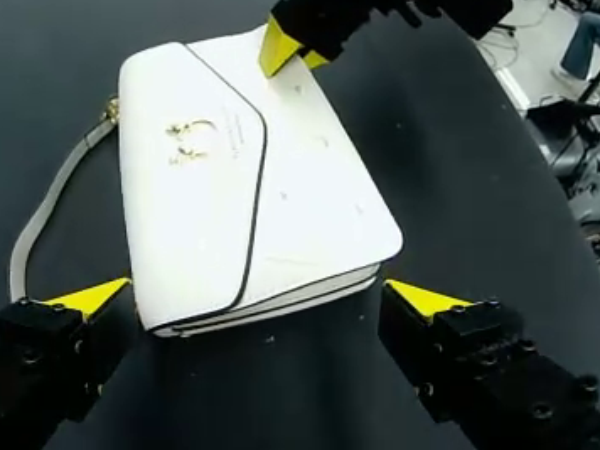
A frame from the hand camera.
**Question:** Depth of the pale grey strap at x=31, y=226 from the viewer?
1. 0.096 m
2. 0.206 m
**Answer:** 2

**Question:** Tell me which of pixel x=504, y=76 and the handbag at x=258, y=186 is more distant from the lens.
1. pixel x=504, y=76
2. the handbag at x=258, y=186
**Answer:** 1

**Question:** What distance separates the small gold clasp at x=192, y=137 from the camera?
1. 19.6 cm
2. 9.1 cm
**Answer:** 1

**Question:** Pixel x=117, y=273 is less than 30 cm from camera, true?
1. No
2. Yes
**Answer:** 2

